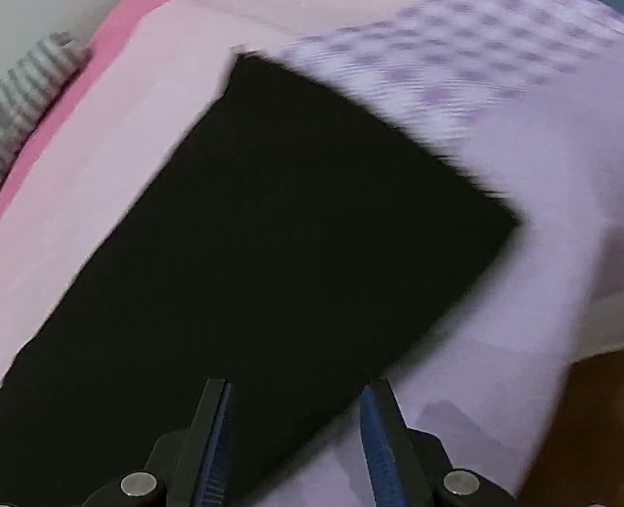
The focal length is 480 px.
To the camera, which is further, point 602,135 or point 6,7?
point 6,7

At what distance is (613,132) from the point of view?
6.24 inches

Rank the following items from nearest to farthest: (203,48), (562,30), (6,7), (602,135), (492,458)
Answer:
(492,458) → (602,135) → (562,30) → (203,48) → (6,7)

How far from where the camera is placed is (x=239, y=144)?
0.240 meters

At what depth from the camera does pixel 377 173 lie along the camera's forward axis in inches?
7.29

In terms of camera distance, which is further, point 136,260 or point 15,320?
point 15,320

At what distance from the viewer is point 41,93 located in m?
0.459

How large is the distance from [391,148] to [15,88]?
48.2cm

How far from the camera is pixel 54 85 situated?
1.517 ft

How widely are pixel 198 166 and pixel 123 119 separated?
0.149m

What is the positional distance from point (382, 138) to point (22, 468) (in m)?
0.297

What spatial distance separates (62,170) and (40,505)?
288 mm

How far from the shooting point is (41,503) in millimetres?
229

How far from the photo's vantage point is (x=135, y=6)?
466 millimetres

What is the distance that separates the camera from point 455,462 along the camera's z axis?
0.137 meters

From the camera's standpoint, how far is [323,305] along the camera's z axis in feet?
0.582

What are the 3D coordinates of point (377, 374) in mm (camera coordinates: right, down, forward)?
(22, 41, 156)

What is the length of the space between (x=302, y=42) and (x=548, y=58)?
141 mm

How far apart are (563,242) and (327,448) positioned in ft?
0.356

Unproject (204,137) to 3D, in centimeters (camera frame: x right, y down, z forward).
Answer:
(-6.1, -6.7, 26.2)

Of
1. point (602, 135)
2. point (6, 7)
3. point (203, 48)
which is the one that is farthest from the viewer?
point (6, 7)

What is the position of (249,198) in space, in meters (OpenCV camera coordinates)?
(-0.029, -0.026, 0.221)

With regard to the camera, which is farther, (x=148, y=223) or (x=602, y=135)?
(x=148, y=223)
